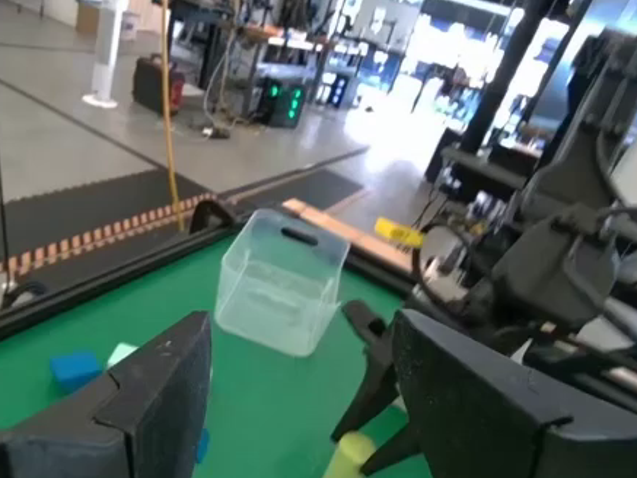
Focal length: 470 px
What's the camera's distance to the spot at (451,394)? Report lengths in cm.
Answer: 8.3 centimeters
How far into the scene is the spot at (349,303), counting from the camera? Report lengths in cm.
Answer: 42.3 centimeters
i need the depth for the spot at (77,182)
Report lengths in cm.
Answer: 252.1 centimeters
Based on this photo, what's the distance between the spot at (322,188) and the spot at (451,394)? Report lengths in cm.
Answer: 356.8 centimeters
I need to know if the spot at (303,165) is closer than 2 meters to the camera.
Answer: no
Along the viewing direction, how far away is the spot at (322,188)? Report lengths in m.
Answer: 3.628 meters
